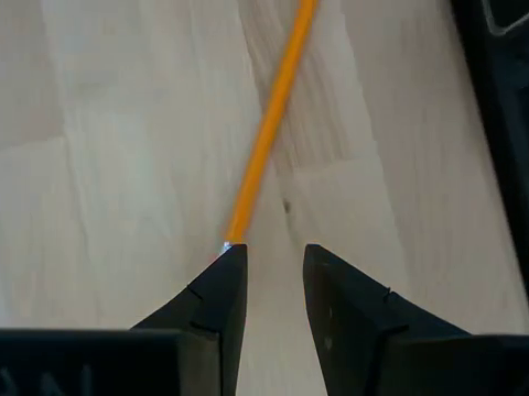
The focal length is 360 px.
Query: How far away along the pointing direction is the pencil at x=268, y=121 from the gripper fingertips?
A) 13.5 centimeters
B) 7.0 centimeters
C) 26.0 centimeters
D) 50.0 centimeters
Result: B)
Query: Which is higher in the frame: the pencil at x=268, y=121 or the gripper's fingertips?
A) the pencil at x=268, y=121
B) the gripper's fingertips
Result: A)
